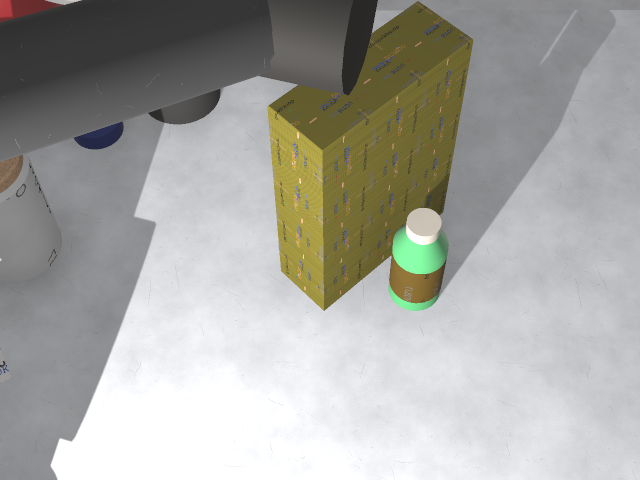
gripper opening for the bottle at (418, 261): 5cm.
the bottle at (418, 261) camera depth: 83cm.
